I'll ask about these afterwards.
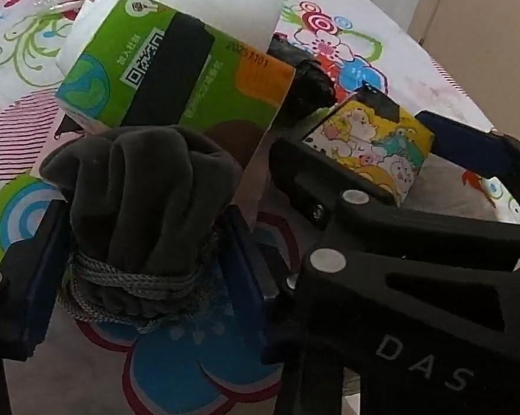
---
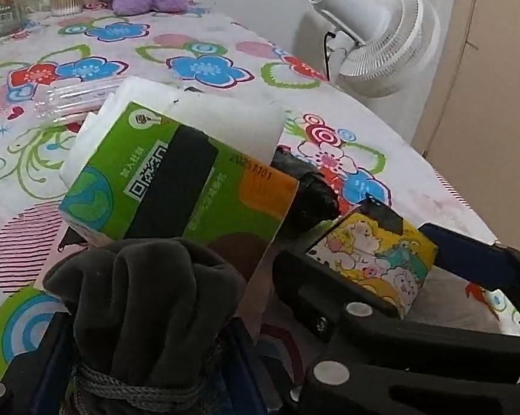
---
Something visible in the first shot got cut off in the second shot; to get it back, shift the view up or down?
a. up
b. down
b
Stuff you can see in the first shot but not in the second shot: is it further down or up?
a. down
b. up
a
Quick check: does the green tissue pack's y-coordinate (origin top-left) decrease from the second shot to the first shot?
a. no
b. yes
b
